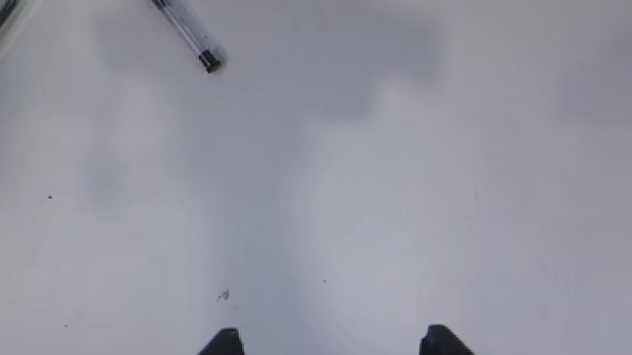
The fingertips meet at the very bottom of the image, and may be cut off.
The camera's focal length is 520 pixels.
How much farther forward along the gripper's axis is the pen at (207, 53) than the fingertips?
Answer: 0.173 m
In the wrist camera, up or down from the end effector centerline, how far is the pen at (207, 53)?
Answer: up by 0.048 m
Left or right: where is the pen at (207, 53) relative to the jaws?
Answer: left
